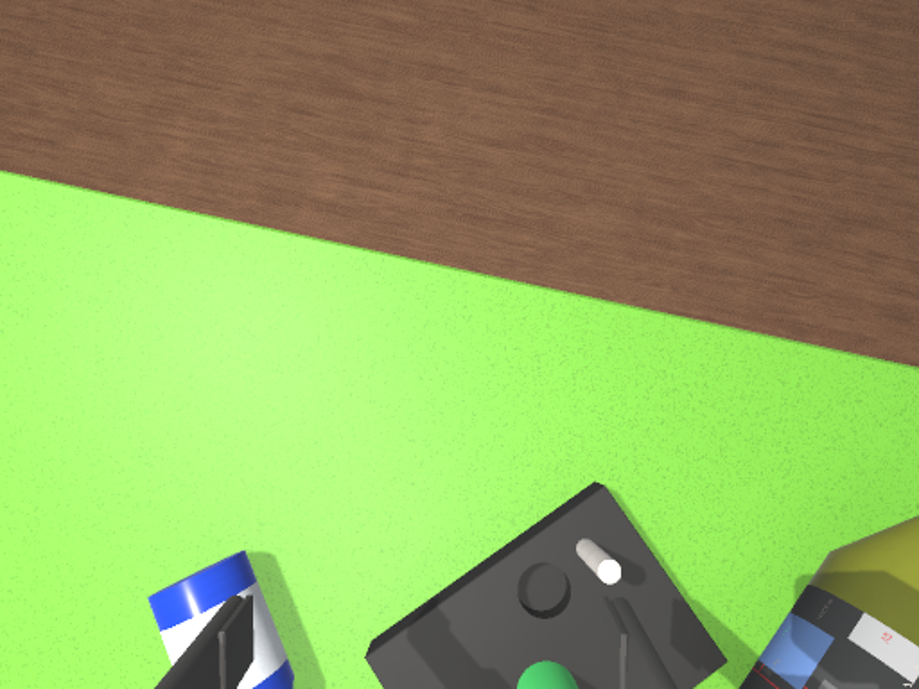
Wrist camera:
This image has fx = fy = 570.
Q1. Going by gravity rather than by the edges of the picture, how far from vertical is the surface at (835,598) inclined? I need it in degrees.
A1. roughly 14 deg

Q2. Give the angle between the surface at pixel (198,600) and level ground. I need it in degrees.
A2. roughly 17 deg

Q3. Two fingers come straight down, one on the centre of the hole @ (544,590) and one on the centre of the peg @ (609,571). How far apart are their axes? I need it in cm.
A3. roughly 2.6 cm

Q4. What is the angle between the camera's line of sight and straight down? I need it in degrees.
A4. roughly 8 deg

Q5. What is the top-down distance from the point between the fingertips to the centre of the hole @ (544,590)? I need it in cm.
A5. roughly 5.0 cm

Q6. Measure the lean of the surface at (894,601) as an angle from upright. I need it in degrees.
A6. roughly 45 deg

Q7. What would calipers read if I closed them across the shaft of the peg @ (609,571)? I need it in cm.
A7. roughly 0.9 cm

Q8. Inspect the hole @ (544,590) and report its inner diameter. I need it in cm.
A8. roughly 2.4 cm

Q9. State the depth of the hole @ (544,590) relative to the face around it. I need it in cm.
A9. roughly 1.2 cm

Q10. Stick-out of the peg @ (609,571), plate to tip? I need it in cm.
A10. roughly 4.1 cm

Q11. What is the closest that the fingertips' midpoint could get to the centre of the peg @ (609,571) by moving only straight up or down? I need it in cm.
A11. roughly 6.7 cm

